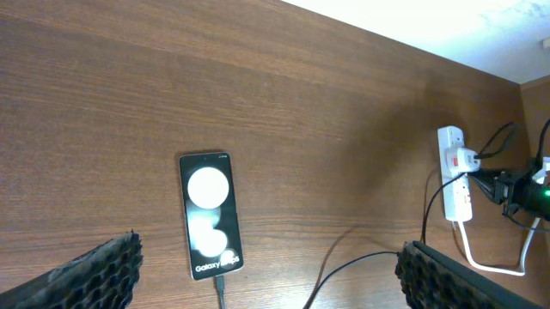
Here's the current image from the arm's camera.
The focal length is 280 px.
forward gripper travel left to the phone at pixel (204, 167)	27.1 cm
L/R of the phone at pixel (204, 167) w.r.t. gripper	Left
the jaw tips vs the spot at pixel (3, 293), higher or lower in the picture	Higher
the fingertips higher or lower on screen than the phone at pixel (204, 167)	Lower
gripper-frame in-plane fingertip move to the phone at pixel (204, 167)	9.8 cm to the left, then 11.5 cm down
